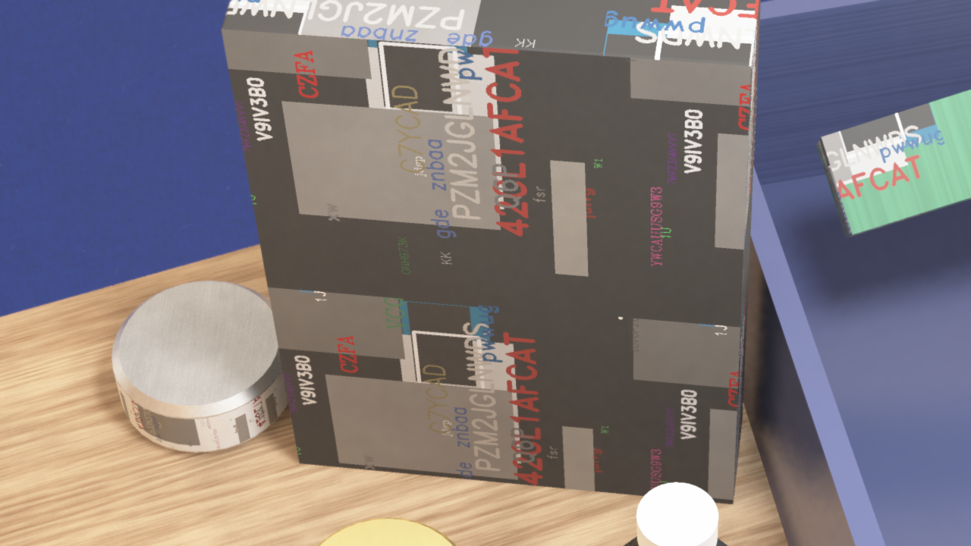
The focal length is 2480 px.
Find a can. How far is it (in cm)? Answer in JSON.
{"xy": [200, 366], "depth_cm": 117.2}
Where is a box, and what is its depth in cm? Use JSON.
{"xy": [506, 232], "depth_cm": 102.7}
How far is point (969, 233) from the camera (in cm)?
124.5
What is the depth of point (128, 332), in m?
1.189
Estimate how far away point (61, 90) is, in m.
2.706
